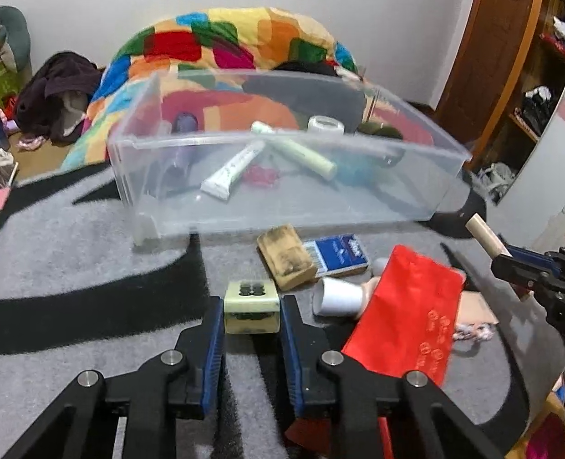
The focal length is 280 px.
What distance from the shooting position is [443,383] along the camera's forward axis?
127 mm

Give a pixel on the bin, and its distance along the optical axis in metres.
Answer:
(144,195), 0.146 metres

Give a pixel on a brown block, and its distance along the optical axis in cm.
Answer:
(286,257), 16.3 cm

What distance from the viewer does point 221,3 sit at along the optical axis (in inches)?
46.15

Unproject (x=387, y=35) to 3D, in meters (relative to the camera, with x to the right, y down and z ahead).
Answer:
(0.799, -1.388, 1.565)

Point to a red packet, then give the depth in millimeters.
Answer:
(408, 314), 129 millimeters

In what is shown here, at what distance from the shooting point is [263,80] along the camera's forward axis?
25.6 centimetres

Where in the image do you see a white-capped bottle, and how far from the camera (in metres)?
(338, 300), 0.141 metres

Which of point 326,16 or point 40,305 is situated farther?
point 326,16

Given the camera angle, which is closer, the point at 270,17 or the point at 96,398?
the point at 96,398

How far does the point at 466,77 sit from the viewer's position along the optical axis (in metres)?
1.628

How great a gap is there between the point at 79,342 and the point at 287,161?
0.155 m

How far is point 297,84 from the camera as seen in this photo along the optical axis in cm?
26.8

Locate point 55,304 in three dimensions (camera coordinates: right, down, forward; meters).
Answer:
(-0.133, 0.045, 0.120)

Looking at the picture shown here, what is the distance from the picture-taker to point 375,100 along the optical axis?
0.975 feet

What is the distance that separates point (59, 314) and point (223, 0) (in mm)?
1709

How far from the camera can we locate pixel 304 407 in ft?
0.209

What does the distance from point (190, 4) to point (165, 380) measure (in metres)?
1.731

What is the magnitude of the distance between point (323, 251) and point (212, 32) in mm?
779

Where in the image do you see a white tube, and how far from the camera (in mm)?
[233,170], 151 mm

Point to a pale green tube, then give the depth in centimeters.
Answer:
(299, 152), 15.2 centimeters

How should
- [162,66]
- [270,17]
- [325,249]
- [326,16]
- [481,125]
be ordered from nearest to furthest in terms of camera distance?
1. [325,249]
2. [162,66]
3. [270,17]
4. [326,16]
5. [481,125]

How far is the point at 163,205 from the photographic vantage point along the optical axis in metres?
0.156
